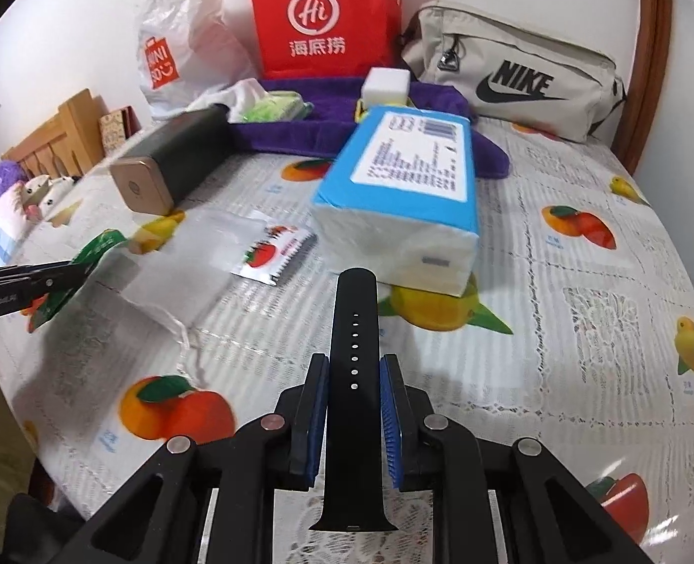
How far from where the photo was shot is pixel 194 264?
20.9cm

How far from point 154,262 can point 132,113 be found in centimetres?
83.5

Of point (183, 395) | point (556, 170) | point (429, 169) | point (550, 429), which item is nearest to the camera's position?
point (550, 429)

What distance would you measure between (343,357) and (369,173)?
0.103 metres

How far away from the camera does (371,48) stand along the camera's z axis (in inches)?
14.55

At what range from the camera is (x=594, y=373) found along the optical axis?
13.4 cm

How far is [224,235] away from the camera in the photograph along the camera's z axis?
8.97 inches

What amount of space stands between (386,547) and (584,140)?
0.569m

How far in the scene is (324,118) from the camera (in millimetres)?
364

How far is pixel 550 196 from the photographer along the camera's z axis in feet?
0.811

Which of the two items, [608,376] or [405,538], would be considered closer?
[405,538]

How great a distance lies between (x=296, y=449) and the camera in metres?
0.070

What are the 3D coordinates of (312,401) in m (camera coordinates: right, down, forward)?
(-0.010, 0.036, 0.087)

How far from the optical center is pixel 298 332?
6.65 inches

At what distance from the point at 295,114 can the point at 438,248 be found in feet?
0.932

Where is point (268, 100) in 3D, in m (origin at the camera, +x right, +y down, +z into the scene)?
(-0.097, -0.222, 0.323)

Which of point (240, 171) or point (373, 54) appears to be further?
point (373, 54)

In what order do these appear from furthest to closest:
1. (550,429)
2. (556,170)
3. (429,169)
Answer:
(556,170), (429,169), (550,429)

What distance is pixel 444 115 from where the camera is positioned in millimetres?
225

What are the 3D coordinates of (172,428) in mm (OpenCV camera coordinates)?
(-94, 78, 133)

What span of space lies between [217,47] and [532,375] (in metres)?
0.605

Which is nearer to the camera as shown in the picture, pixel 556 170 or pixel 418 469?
pixel 418 469

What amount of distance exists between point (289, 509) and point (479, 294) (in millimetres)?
159
